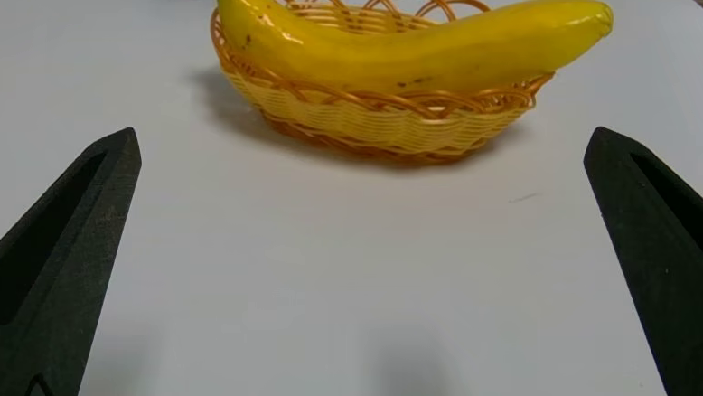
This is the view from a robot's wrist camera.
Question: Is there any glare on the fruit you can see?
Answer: Yes, there are bright shiny highlights on its surface, mainly toward the left.

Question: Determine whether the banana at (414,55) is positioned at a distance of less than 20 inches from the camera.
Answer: yes

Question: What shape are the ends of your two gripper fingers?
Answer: They taper to narrow, pointed tips.

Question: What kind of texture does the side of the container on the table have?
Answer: It has a woven, wicker-like texture.

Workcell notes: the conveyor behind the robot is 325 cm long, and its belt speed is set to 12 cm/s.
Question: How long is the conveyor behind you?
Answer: 325 cm

